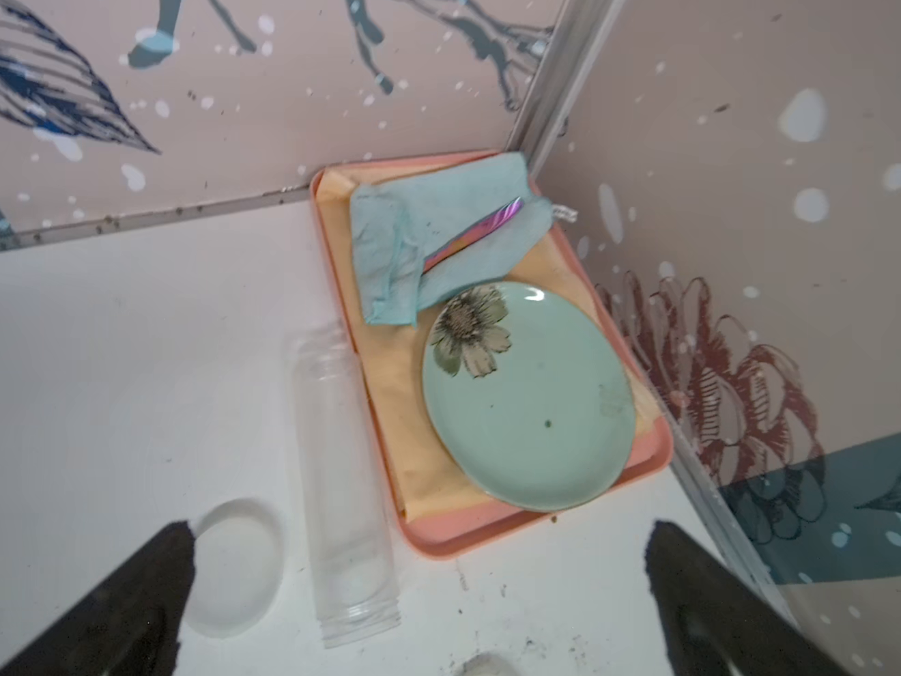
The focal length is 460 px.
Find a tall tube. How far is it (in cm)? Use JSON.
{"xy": [341, 481], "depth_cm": 36.4}
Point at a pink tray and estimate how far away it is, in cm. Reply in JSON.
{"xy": [440, 538], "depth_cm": 35.3}
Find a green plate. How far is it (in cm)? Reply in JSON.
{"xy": [530, 403], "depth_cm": 41.4}
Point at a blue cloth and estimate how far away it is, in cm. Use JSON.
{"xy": [434, 233], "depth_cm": 49.6}
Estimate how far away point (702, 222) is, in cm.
42.8
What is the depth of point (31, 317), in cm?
38.4
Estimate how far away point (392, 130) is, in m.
0.532
